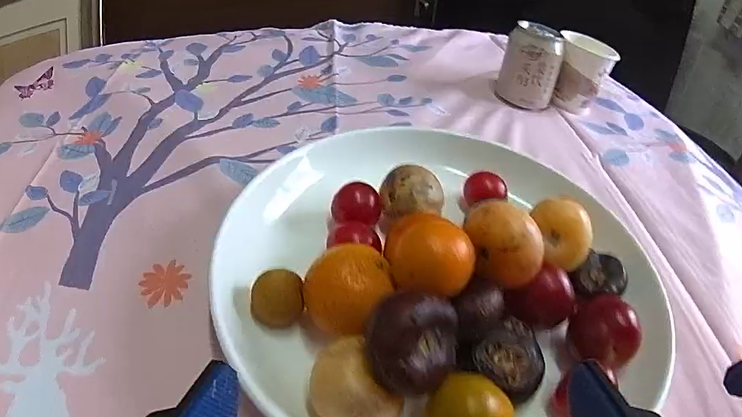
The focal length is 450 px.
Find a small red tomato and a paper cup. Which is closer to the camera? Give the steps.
Small red tomato: pixel (358, 203), depth ≈ 25.7 cm
Paper cup: pixel (588, 58), depth ≈ 43.5 cm
Comparison: 25.7 < 43.5
Closer to the camera: small red tomato
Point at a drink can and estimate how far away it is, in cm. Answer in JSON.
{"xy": [532, 65], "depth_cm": 43.7}
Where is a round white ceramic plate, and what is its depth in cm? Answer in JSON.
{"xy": [277, 225], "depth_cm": 25.1}
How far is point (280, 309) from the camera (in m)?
0.20
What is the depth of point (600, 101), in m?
0.52
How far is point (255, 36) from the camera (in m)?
0.51
